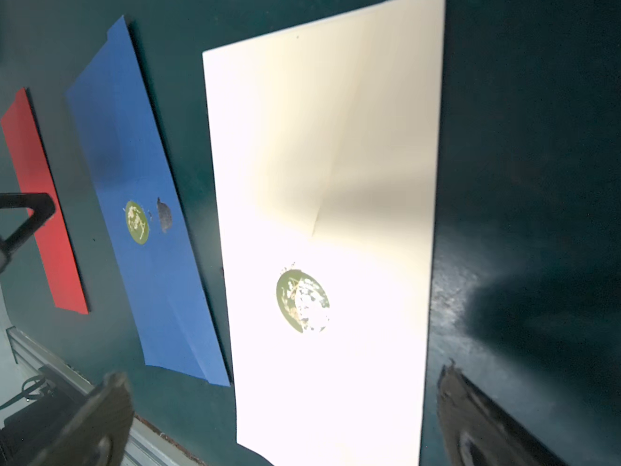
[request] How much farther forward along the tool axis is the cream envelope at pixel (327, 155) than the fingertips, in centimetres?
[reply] Approx. 6.2 cm.
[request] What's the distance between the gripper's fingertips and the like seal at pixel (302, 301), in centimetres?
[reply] I estimate 5.8 cm.
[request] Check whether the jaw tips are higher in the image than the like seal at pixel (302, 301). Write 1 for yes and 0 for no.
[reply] 0.
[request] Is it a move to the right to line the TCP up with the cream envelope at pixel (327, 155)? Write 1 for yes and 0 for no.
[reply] 1
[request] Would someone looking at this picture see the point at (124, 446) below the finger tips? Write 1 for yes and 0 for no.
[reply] 1.
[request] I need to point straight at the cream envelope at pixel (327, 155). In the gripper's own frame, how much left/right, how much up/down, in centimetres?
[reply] You'd move 1.9 cm right and 5.0 cm up.
